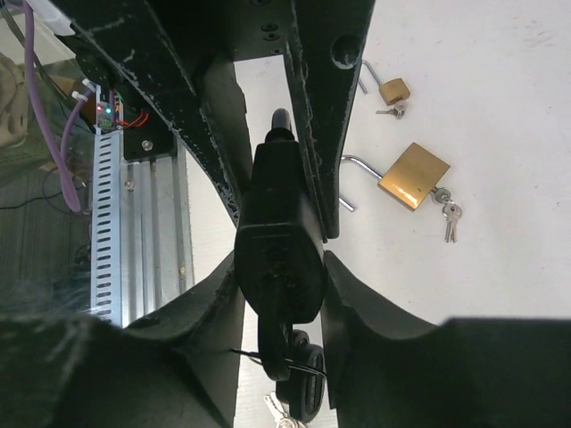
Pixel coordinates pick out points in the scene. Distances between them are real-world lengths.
the point at (141, 256) to the point at (17, 267) dist: 43.5 inches
foreground pick, the point at (208, 22) vs the point at (423, 273): The point at (208, 22)
depth to the point at (414, 232): 15.1 inches
